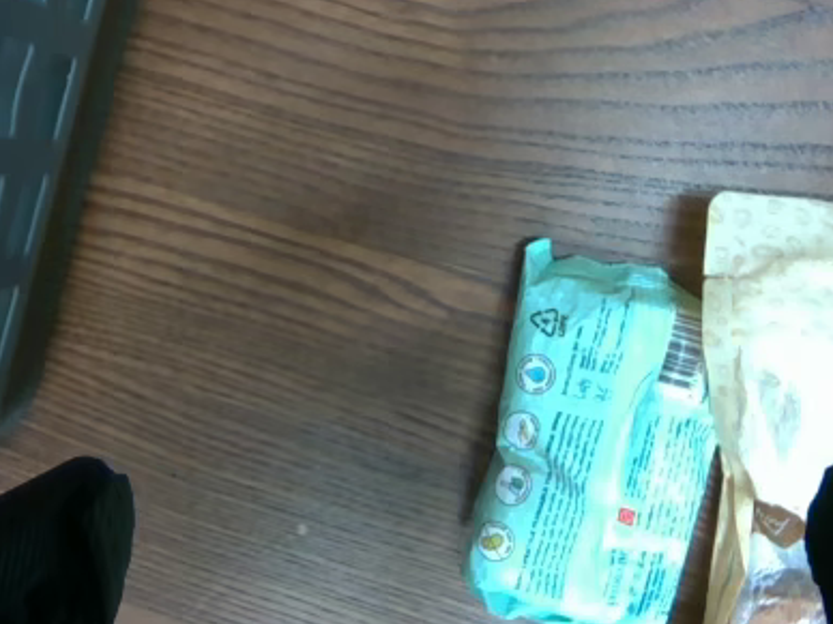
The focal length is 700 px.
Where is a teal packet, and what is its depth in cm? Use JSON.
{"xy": [593, 489], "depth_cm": 22.6}
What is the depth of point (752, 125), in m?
0.241
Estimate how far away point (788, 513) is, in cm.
22.8
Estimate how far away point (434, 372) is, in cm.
25.5
